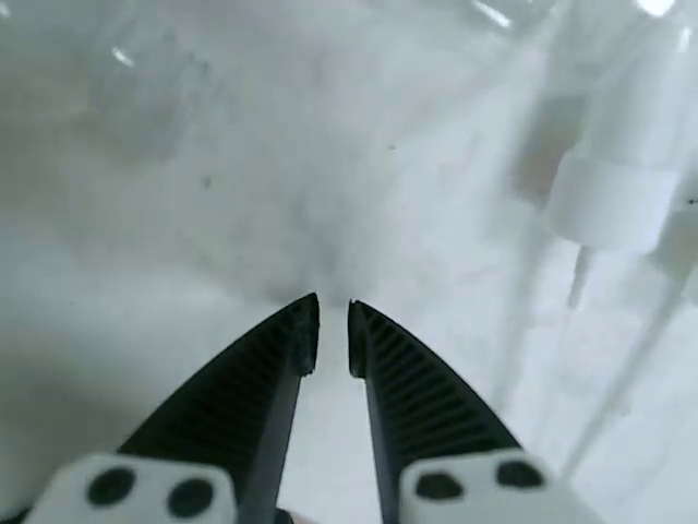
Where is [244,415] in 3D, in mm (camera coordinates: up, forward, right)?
(-28, 91, -21)

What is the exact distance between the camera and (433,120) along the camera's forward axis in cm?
11.5

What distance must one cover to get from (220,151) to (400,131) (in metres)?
0.043

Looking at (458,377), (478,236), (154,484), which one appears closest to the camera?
(154,484)

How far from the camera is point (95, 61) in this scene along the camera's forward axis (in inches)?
4.34

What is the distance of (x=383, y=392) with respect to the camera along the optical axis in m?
0.099

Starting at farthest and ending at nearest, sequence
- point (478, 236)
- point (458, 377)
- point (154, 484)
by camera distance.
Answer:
point (478, 236), point (458, 377), point (154, 484)

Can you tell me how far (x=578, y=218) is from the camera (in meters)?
0.104

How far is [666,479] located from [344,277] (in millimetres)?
127

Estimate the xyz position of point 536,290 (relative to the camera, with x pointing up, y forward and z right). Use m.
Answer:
(-0.008, 0.132, 0.047)

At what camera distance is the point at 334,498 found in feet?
0.540

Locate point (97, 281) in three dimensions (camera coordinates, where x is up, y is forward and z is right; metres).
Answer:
(-0.005, 0.132, -0.070)

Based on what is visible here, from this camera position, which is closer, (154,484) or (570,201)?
(154,484)

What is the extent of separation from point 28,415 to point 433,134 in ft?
0.477

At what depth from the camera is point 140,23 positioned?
107 mm

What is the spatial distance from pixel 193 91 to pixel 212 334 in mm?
65

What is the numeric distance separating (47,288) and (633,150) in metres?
0.146

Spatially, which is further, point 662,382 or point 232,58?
point 662,382

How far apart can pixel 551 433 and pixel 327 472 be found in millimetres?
71

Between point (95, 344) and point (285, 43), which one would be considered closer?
point (285, 43)

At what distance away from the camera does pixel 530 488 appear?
0.075m

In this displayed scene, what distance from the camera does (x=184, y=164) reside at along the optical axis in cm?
12.0

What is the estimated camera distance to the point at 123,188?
12.2cm
